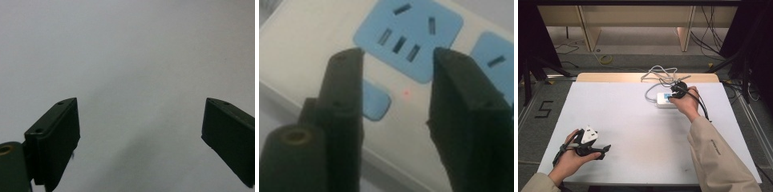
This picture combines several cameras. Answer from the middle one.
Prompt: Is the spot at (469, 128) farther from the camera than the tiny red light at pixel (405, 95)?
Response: no

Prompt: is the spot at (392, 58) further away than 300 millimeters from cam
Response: no

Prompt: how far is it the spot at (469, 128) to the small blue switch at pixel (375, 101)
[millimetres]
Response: 63

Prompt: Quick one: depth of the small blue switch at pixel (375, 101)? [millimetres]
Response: 135

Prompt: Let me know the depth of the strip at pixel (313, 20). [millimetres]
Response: 142

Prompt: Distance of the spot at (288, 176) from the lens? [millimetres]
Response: 60

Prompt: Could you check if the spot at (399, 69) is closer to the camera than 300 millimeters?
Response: yes

